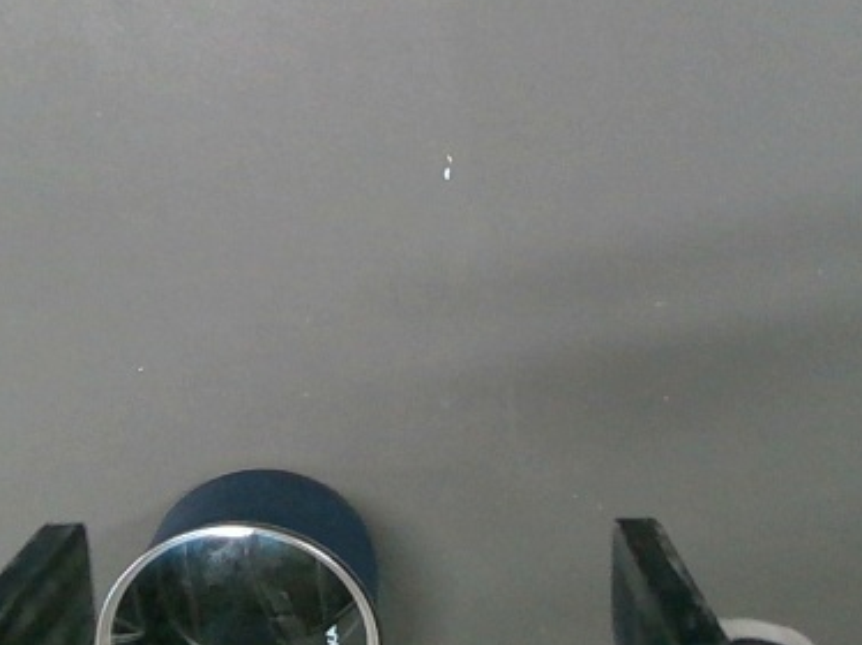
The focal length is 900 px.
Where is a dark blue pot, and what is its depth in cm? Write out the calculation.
Location: (270, 503)
Edge pixels: (184, 497), (371, 544)
Size in pixels = sqrt((371 - 184)^2 + (544 - 497)^2) = 193 px
Physical size ≈ 12.9 cm
Distance = focal length * physical size / size in pixels = 900 * 12.9 / 193 = 60.2 cm
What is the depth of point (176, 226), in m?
0.57
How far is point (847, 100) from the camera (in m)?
0.56
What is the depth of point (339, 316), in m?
0.58
